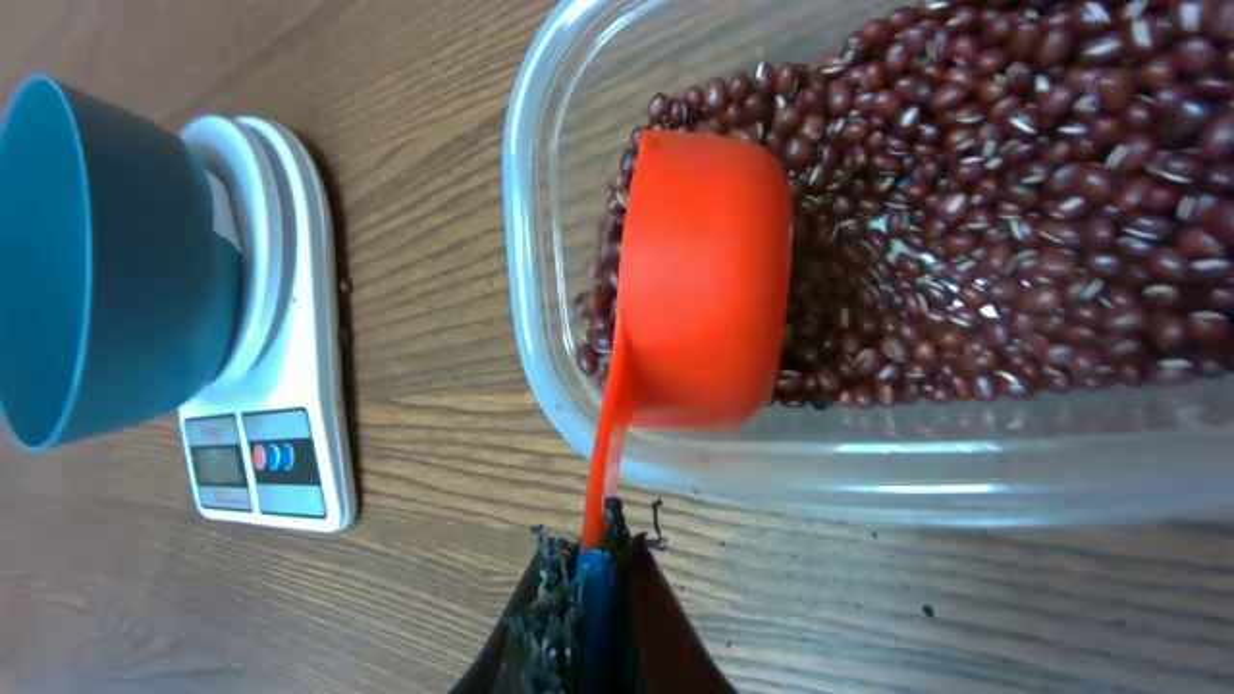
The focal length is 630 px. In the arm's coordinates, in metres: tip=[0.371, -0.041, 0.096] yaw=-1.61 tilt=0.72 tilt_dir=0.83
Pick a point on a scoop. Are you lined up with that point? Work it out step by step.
Scoop: at (708, 211)
Going straight down, the gripper lands at: (812, 468)
Error right in the picture ≈ 0.005 m, ignoring height (the point only appears left of the landing spot because of the viewpoint)
Error up in the picture ≈ 0.059 m
Picture right, in the arm's axes = (cos(yaw), sin(yaw)) = (cos(-1.61), sin(-1.61)) = (-0.039, -0.999)
Picture up, in the arm's axes = (-sin(yaw), cos(yaw)) = (0.999, -0.039)
Move = error right · picture right + error up · picture up = 0.005 · (-0.039, -0.999) + 0.059 · (0.999, -0.039) = (0.059, -0.007) m
Target = tip + move = (0.371, -0.041) + (0.059, -0.007) = (0.430, -0.048) m
Distance to move = √(0.059² + (-0.007)²) = 0.059 m
Lined up (within 0.02 m)? 0.059 ≥ 0.02, so no
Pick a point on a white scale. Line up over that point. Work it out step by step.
White scale: at (263, 423)
Going straight down, the gripper lands at: (812, 468)
Error right in the picture ≈ -0.277 m
Error up in the picture ≈ -0.004 m
Picture right, in the arm's axes = (cos(yaw), sin(yaw)) = (cos(-1.61), sin(-1.61)) = (-0.039, -0.999)
Picture up, in the arm's axes = (-sin(yaw), cos(yaw)) = (0.999, -0.039)
Move = error right · picture right + error up · picture up = -0.277 · (-0.039, -0.999) + (-0.004) · (0.999, -0.039) = (0.007, 0.277) m
Target = tip + move = (0.371, -0.041) + (0.007, 0.277) = (0.378, 0.236) m
Distance to move = √(0.007² + 0.277²) = 0.277 m
Lined up before moving (within 0.02 m)? 0.277 ≥ 0.02, so no
